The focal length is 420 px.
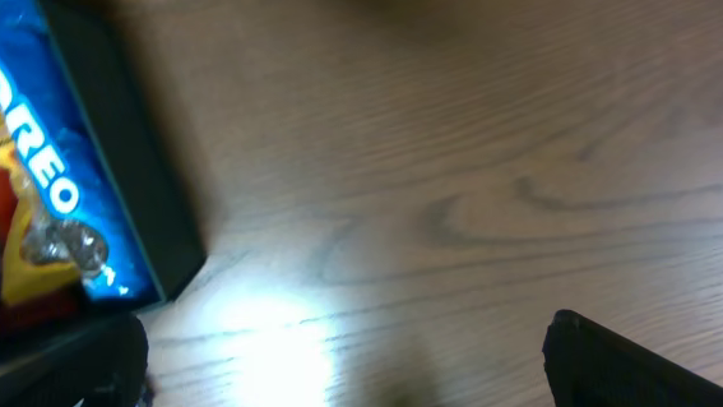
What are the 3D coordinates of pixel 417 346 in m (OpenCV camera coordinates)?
(0.044, 0.112, 0.331)

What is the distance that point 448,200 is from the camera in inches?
12.49

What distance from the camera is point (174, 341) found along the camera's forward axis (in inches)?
12.14

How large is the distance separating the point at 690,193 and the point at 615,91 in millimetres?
105

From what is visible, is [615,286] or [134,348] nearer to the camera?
[134,348]

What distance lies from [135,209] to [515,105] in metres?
0.268

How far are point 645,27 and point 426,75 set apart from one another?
6.76 inches

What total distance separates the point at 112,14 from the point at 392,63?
0.197 m

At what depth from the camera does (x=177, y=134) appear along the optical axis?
0.287 metres

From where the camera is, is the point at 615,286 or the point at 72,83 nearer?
the point at 72,83

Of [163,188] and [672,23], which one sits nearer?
[163,188]

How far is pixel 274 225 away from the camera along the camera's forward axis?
0.999ft

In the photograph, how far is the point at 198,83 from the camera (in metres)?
0.284

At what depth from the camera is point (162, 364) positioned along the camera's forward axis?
310mm

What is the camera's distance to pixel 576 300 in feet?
1.121

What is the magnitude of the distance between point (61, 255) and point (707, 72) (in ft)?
1.562

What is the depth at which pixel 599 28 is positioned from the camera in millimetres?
311

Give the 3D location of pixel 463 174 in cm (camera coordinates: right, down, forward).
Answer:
(7.7, -2.2, 31.6)

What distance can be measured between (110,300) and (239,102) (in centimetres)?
15.1

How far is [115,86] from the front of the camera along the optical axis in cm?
25.0

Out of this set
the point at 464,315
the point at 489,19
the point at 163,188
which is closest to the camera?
the point at 163,188

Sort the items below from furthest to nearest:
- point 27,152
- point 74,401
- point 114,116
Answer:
point 114,116
point 27,152
point 74,401

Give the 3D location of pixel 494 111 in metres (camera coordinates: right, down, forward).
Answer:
(0.099, -0.069, 0.311)
